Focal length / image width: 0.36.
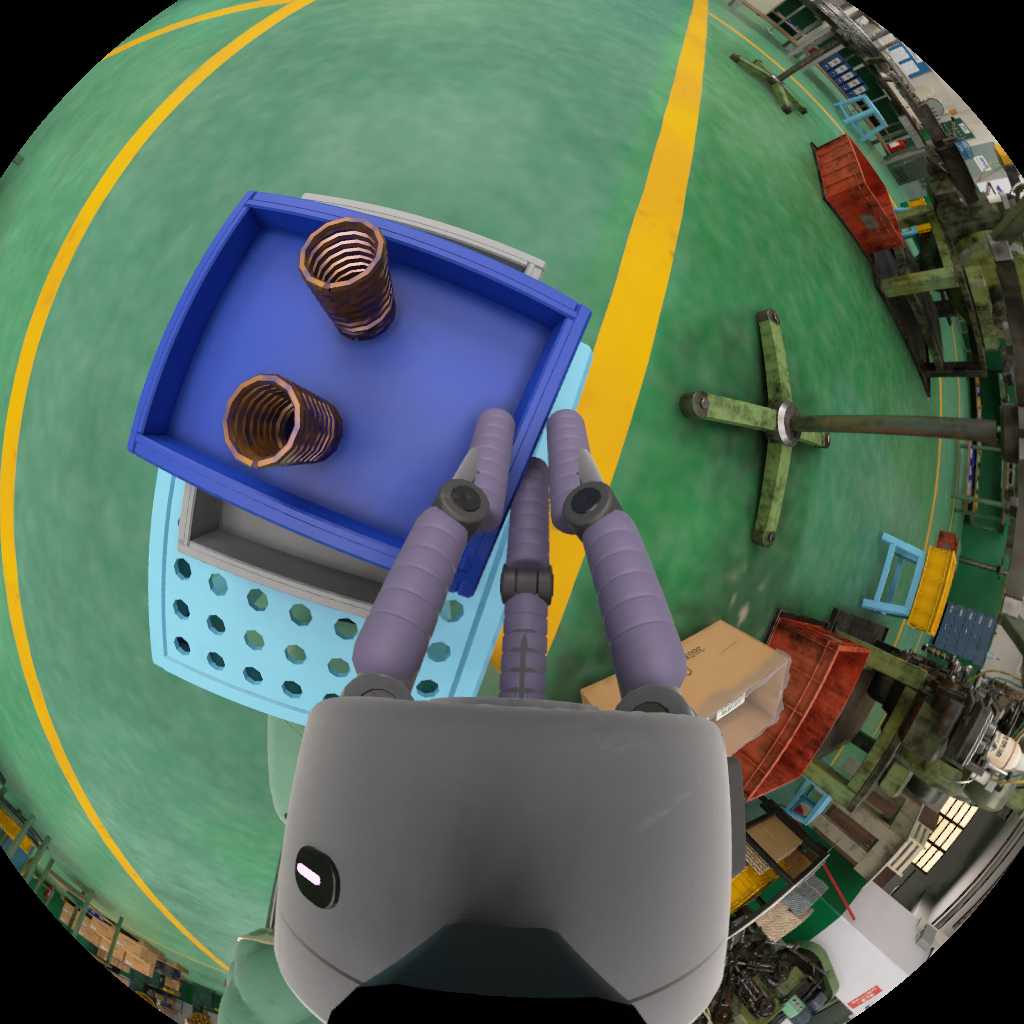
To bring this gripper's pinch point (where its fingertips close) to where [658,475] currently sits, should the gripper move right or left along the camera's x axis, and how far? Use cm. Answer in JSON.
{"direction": "right", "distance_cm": 30.7}

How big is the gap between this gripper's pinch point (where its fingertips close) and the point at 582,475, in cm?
3.3

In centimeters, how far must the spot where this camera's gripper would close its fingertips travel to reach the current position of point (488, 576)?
11.2

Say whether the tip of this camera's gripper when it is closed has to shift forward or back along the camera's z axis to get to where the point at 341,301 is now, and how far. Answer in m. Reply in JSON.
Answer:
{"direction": "back", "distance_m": 0.042}

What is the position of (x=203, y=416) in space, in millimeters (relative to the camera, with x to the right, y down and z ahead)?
(-129, -40, 112)

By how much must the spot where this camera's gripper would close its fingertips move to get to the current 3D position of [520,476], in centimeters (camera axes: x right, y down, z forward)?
(-0.3, 0.7, 0.0)

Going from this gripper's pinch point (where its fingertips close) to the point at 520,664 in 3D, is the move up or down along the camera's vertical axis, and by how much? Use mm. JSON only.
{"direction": "down", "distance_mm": 63}

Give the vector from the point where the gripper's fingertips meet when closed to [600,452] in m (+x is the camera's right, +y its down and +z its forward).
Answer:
(0.167, -0.097, 0.573)

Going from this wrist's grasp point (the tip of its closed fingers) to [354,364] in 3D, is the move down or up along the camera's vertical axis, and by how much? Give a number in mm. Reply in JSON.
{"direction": "up", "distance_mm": 38}

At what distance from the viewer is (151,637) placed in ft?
0.535

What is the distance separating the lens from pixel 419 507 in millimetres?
140

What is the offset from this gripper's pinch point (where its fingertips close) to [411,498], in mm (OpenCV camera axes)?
(-45, 14, 11)

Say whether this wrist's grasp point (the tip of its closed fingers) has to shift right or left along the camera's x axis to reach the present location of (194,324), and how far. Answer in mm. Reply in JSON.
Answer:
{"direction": "left", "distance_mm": 135}

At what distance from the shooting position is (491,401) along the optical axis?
0.460 feet

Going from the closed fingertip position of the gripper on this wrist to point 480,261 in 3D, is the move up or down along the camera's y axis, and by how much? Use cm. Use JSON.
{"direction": "up", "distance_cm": 7.2}

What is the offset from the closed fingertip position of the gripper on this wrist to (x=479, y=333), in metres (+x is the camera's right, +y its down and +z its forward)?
(-0.019, -0.052, 0.006)

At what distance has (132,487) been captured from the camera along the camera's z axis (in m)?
0.466

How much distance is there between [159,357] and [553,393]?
0.519 feet

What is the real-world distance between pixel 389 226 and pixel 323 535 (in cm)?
11.6

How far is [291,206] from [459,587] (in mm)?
166
